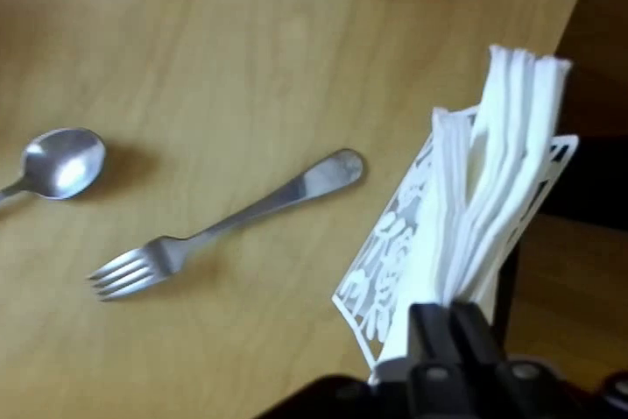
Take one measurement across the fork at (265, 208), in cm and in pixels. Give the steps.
Actual size ~ 20.9 cm
Edge pixels: (95, 290), (363, 162)
Apparent size = sqrt((363 - 95)**2 + (290 - 162)**2) = 297 px
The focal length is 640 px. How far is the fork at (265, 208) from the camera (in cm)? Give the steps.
Depth = focal length * actual size / apparent size = 640 * 20.9 / 297 = 45.0 cm
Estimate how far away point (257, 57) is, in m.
0.44
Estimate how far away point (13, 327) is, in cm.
45.4
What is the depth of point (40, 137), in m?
0.42
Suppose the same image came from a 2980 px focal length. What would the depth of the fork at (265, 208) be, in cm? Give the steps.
Depth = focal length * actual size / apparent size = 2980 * 20.9 / 297 = 209.7 cm
